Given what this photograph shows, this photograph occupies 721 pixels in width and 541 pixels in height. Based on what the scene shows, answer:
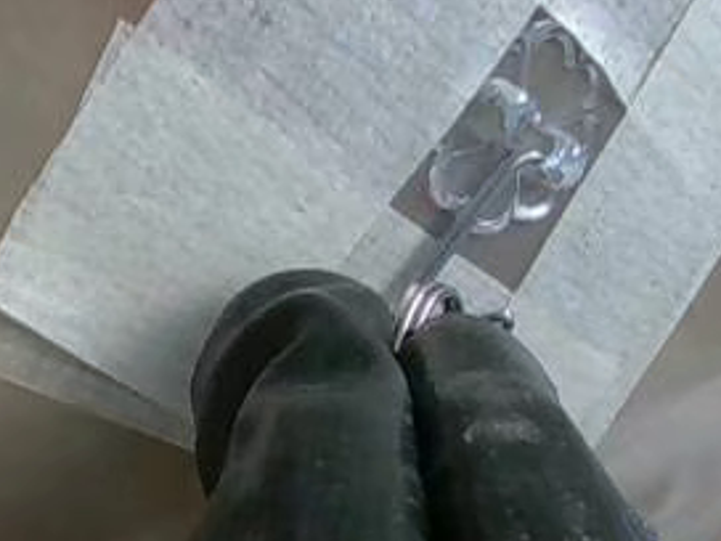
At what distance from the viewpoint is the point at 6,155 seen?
8.7 cm

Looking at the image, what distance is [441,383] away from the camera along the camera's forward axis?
100 mm

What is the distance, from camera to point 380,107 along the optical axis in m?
0.107

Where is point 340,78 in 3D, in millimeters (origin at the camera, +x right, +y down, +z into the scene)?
(-2, -18, 103)

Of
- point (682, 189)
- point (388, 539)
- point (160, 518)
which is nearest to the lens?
point (388, 539)

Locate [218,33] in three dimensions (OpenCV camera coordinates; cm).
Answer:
(-1.3, -2.1, 9.4)

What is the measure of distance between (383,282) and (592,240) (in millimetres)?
31

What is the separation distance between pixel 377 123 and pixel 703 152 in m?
0.050

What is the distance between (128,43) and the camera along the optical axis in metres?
0.090

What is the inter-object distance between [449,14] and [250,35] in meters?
0.022

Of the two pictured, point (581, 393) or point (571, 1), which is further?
point (581, 393)

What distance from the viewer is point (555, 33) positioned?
0.115 metres

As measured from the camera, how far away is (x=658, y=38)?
12.4 centimetres

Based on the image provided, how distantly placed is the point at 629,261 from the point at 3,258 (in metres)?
0.080

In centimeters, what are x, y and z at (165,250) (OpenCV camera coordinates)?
(-1.9, -0.2, 9.9)

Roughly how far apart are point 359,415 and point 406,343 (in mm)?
27

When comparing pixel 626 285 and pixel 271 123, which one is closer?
pixel 271 123

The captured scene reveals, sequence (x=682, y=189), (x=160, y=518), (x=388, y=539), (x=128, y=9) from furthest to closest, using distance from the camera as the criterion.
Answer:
(x=682, y=189) > (x=160, y=518) > (x=128, y=9) > (x=388, y=539)

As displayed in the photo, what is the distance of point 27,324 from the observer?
0.310 feet

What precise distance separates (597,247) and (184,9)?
0.064m

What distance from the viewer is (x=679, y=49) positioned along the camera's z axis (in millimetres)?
127

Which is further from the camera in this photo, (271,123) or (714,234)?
(714,234)

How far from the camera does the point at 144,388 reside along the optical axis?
4.10 inches
